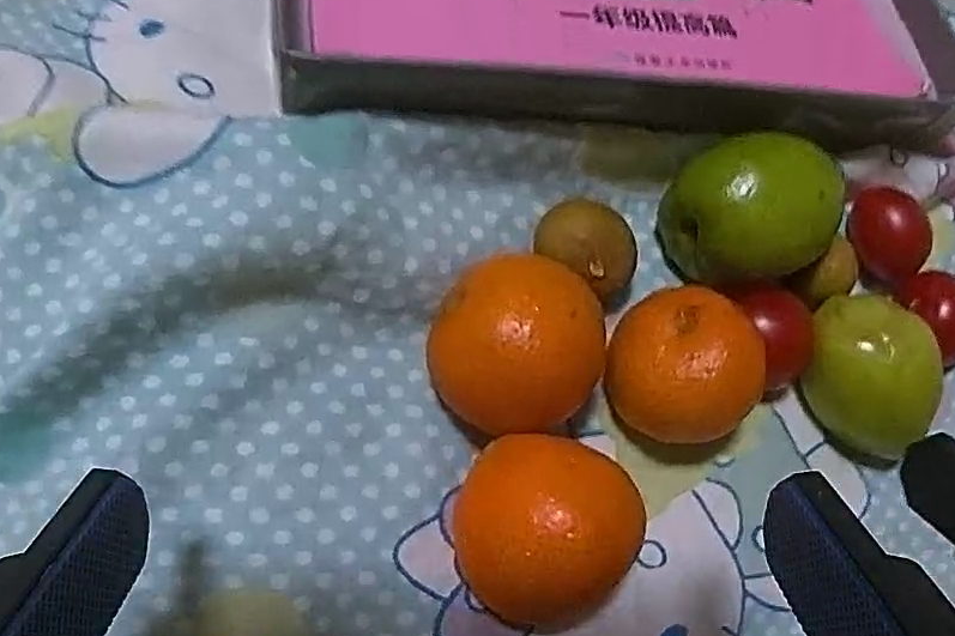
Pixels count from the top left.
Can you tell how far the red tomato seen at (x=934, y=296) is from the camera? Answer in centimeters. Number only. 19.4
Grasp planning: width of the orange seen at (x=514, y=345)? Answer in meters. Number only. 0.038
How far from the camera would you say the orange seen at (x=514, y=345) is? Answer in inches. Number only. 5.9
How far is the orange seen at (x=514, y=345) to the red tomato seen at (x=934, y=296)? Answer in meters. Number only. 0.142
